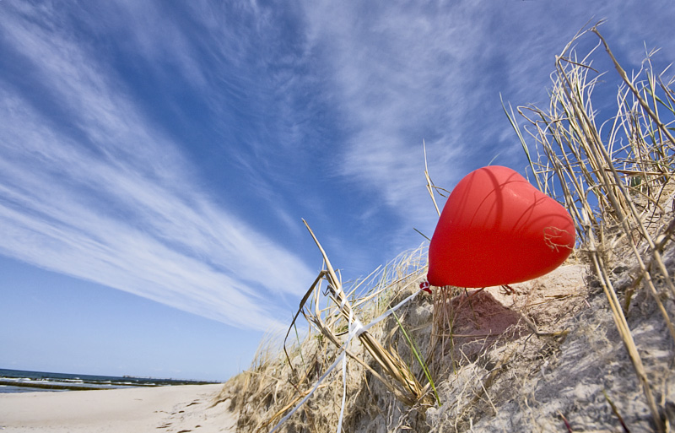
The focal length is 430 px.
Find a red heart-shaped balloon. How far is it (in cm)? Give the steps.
Pixel: (499, 231)
Endpoints: (429, 248), (568, 214)
Size in pixels = sqrt((568 - 429)**2 + (248 - 214)**2) = 143 px
Real size ~ 25.0 cm
Depth = focal length * real size / size in pixels = 430 * 25.0 / 143 = 75.2 cm
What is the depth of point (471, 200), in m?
0.780
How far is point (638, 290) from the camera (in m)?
0.544
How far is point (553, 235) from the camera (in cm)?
71.9
